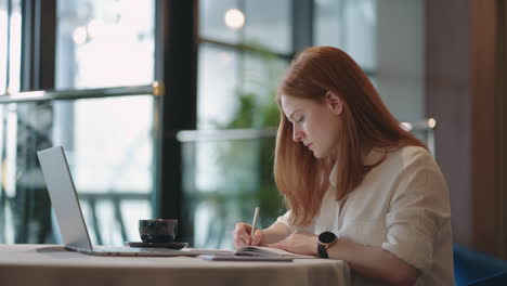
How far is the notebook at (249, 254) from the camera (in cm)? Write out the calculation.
Edges: (200, 257), (312, 257)
Physical size ≈ 27.7 cm
Size in the image = 312 − 200 = 112 px
Focal length ≈ 710 px
Distance = focal length × physical size ÷ size in the image = 710 × 27.7 ÷ 112 = 175.6 cm
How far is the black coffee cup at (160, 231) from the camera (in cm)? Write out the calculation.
Edges: (138, 230), (177, 230)
Physical size ≈ 10.5 cm
Size in the image = 177 − 138 = 39 px
Distance = focal length × physical size ÷ size in the image = 710 × 10.5 ÷ 39 = 191.2 cm
